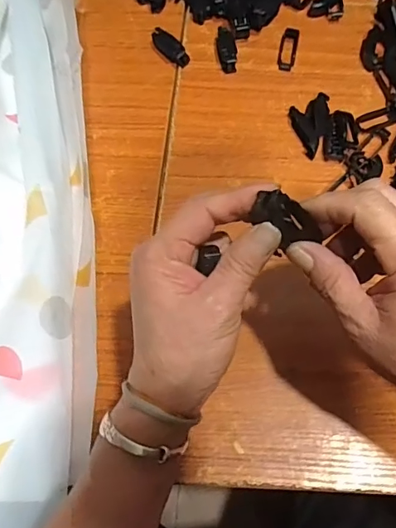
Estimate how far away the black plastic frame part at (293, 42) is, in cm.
49.2
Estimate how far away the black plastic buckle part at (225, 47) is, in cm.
48.3
